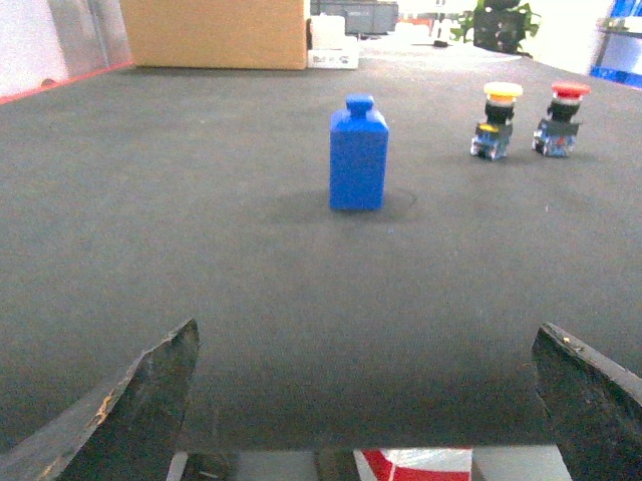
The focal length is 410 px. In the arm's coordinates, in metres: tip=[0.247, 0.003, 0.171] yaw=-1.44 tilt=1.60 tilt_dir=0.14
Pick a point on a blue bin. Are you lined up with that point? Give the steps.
Blue bin: pixel (357, 125)
Spot straight below the gripper: below the image
Offset right in the image ≈ 0.014 m
Offset up in the image ≈ 0.252 m
Image right, in the arm's axes = (cos(yaw), sin(yaw)) = (cos(-1.44), sin(-1.44)) = (0.130, -0.991)
Image up, in the arm's axes = (-sin(yaw), cos(yaw)) = (0.991, 0.130)
Move = offset right × image right + offset up × image up = 0.014 × (0.130, -0.991) + 0.252 × (0.991, 0.130) = (0.252, 0.019) m
Target = tip + move = (0.247, 0.003) + (0.252, 0.019) = (0.499, 0.022) m
Distance to move = √(0.252² + 0.019²) = 0.253 m
Lined up (within 0.02 m)? 0.253 ≥ 0.02, so no
